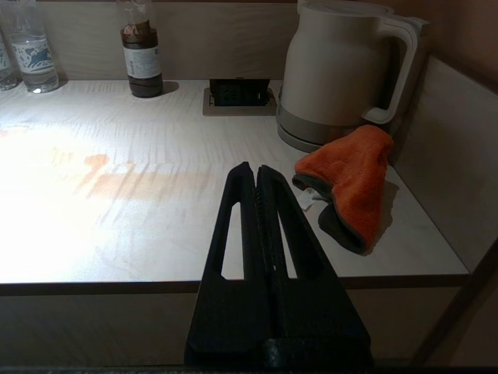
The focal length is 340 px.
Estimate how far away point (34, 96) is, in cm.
63.7
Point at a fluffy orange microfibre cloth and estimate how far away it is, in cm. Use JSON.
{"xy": [343, 170], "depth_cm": 36.8}
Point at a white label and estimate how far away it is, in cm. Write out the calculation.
Location: (142, 61)
Edge pixels: (126, 64), (158, 60)
Size in pixels = sqrt((158 - 126)^2 + (64 - 60)^2) = 32 px
Physical size ≈ 5.8 cm
Distance from the camera = focal length * physical size / size in pixels = 340 * 5.8 / 32 = 61.6 cm
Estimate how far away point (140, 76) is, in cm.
62.7
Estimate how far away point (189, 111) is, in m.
0.59
